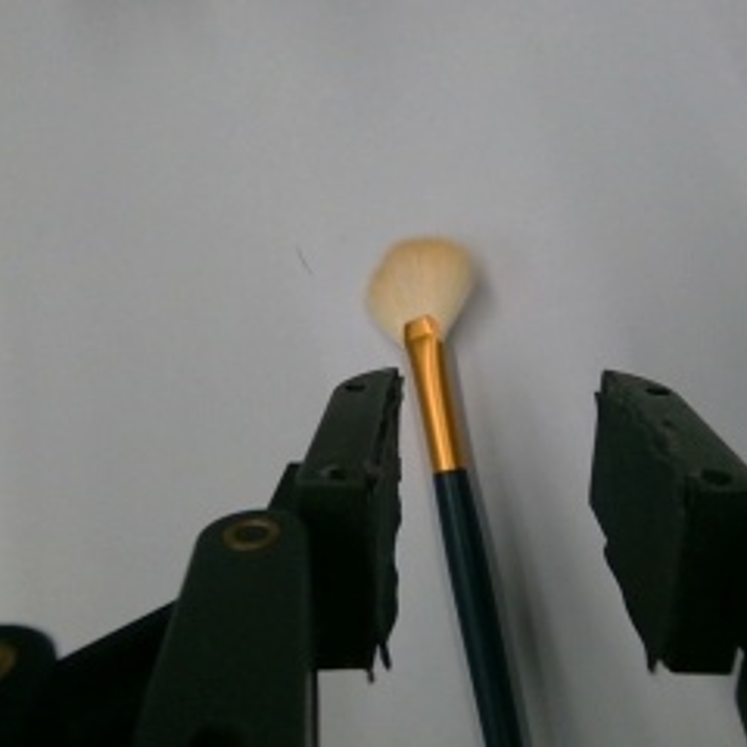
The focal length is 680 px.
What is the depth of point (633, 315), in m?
0.154
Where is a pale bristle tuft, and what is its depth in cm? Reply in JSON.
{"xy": [421, 284], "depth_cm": 14.9}
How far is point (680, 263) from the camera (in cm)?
15.7
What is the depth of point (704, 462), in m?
0.073
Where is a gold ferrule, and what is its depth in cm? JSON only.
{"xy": [421, 331], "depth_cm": 14.8}
